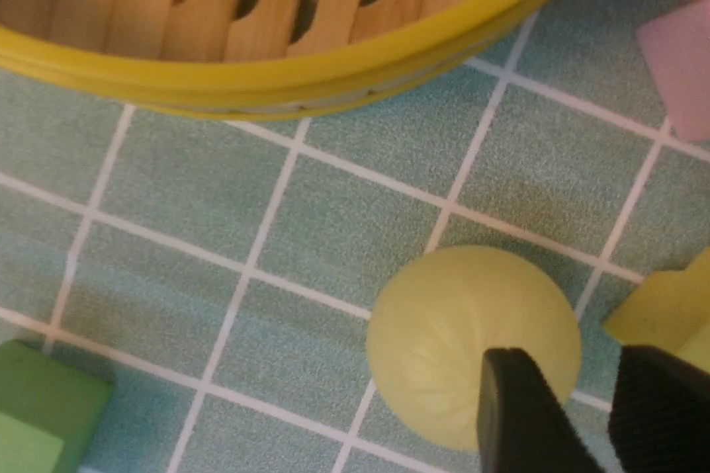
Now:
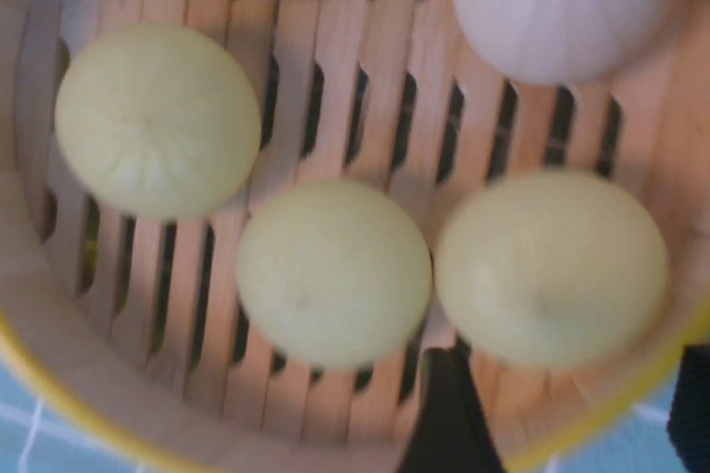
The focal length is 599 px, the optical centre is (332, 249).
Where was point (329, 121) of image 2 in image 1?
out of view
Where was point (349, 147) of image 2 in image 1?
out of view
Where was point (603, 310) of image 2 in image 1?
out of view
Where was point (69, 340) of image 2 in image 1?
out of view
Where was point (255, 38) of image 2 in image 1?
out of view
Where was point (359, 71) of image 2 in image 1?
out of view
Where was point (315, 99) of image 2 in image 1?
out of view
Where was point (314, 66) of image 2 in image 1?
out of view
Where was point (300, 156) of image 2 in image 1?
out of view
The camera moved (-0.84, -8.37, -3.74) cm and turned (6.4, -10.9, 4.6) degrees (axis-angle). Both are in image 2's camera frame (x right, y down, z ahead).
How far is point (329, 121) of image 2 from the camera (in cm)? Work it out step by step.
In image 1: out of view, so can't triangulate
Depth by eye ≈ 18.1 cm
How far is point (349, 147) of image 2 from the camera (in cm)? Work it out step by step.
In image 1: out of view, so can't triangulate
Depth by eye ≈ 18.4 cm
